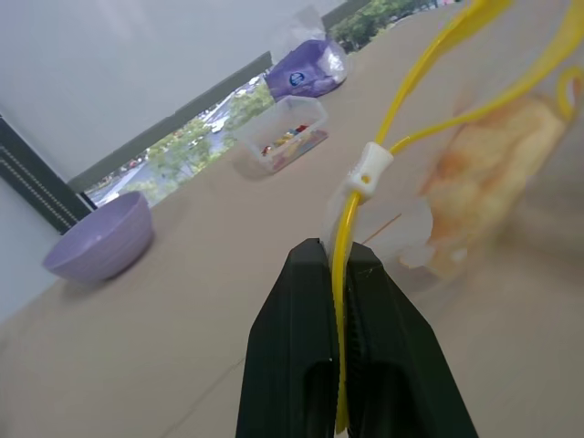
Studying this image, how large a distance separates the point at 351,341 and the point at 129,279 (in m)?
0.348

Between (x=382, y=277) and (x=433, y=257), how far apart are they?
0.333ft

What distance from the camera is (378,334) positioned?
0.061 metres

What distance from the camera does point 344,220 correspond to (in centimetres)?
7.7

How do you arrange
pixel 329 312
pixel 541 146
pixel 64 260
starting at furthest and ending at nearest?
1. pixel 64 260
2. pixel 541 146
3. pixel 329 312

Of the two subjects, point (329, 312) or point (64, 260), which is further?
point (64, 260)

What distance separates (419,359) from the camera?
0.194 ft

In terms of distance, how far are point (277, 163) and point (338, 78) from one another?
20.2cm

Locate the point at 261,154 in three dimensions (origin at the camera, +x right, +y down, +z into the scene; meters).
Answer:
(-0.034, -0.073, 0.401)

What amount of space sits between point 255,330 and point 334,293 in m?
0.017

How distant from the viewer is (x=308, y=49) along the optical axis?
520 millimetres

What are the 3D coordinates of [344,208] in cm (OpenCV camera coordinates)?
(1.2, -0.3, 7.8)

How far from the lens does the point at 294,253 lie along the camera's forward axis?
0.262 feet

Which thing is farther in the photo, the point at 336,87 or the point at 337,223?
the point at 336,87

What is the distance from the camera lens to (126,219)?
0.381 m

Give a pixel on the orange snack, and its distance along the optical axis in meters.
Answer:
(488,174), 0.144 meters

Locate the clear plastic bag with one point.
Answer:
(401, 214)

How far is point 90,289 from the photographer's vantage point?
0.389m

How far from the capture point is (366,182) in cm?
7.9
